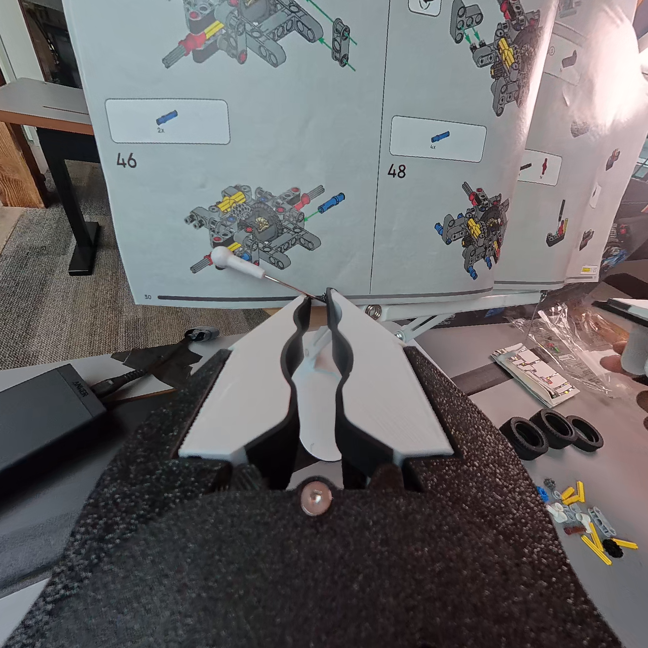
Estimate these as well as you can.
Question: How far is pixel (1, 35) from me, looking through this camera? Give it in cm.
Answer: 195.2 centimetres

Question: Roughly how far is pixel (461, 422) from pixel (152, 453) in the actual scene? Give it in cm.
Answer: 7.6 centimetres

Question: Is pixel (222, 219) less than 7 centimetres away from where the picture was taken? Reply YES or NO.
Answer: NO

